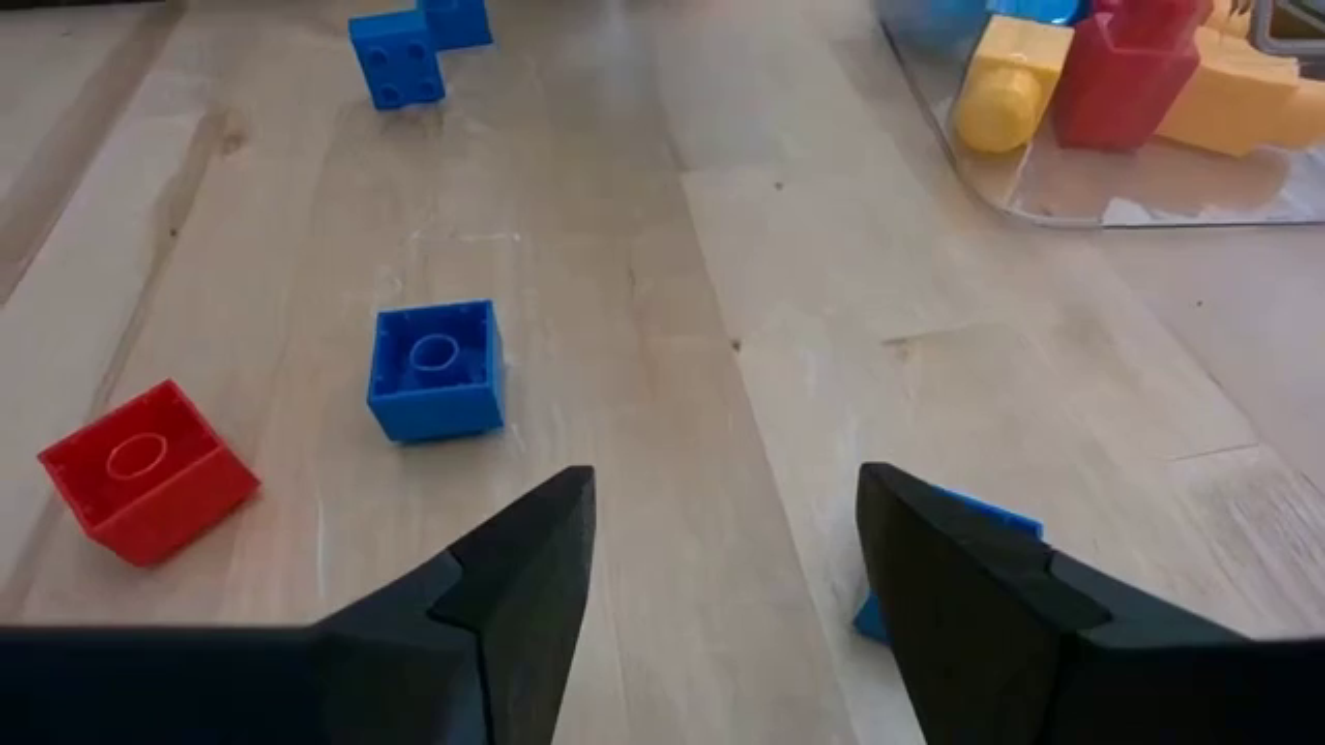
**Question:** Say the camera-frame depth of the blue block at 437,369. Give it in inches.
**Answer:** 6.9 in

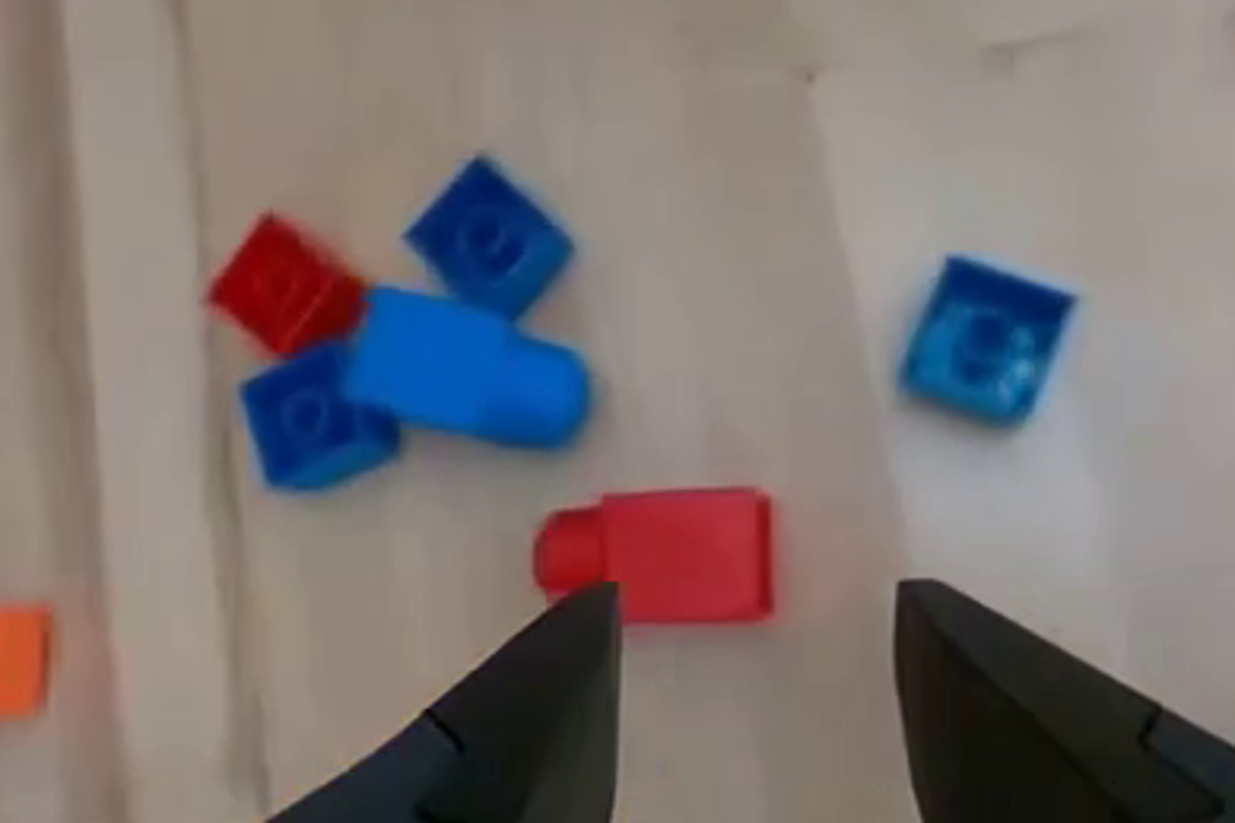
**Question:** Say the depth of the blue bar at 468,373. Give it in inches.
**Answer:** 10.2 in

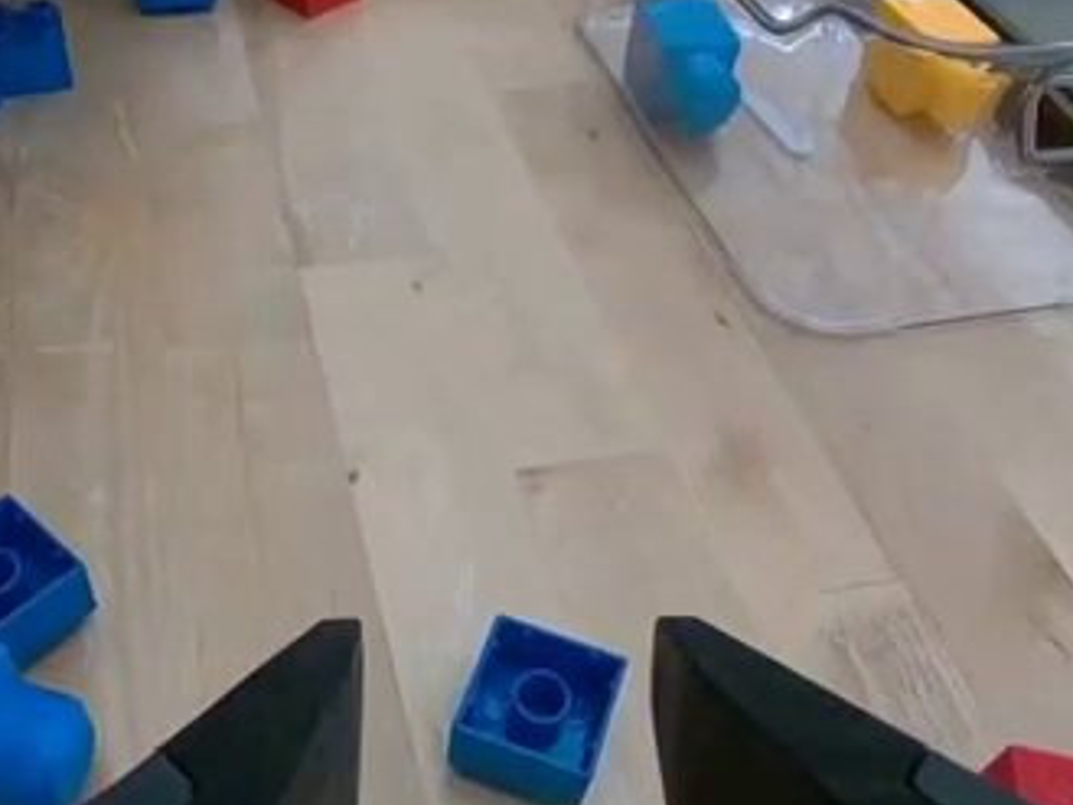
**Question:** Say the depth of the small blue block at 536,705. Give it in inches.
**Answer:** 9.5 in

